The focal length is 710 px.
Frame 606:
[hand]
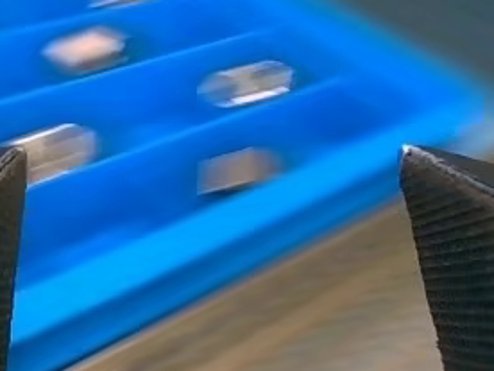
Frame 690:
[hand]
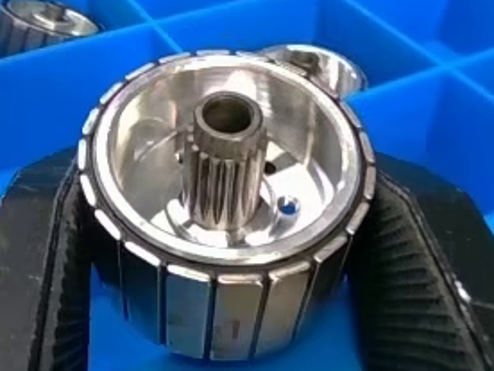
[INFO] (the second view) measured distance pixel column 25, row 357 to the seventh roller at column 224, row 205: 2.9 cm.
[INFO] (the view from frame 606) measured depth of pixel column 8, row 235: 9.0 cm.
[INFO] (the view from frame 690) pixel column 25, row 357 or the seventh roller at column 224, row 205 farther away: The seventh roller at column 224, row 205.
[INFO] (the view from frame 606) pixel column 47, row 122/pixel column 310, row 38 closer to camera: Pixel column 47, row 122.
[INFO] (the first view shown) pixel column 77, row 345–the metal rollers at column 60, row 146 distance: 9.7 cm.
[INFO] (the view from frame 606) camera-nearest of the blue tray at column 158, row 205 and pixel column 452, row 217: Pixel column 452, row 217.
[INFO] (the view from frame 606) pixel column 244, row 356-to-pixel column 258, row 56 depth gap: 10.7 cm.
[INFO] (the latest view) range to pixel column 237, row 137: 7.7 cm.
